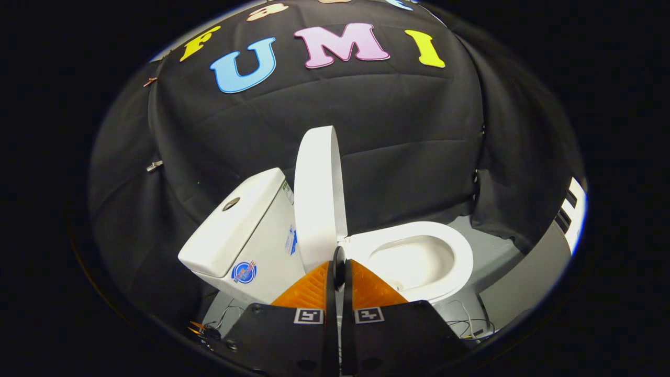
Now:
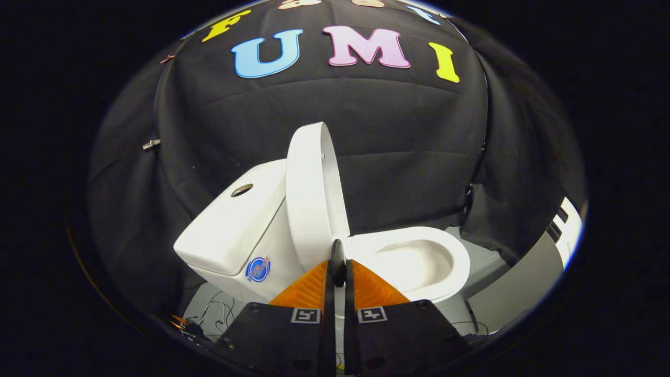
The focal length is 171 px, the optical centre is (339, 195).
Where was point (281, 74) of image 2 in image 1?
[263, 84]
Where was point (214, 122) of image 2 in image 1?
[209, 138]
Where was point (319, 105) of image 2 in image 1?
[304, 110]
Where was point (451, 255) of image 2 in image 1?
[453, 250]
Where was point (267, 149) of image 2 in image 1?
[261, 159]
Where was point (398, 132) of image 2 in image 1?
[388, 125]
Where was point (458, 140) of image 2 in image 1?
[455, 126]
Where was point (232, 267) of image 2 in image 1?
[218, 271]
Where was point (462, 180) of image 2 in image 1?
[466, 166]
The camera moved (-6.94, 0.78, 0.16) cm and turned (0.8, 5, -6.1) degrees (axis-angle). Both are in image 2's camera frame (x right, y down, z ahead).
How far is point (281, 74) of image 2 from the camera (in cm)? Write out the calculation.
In image 1: (263, 84)
Lens distortion: too large to triangulate
Depth by eye ≈ 47.7 cm
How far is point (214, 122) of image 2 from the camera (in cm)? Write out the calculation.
In image 1: (209, 138)
Lens distortion: too large to triangulate
Depth by eye ≈ 52.4 cm
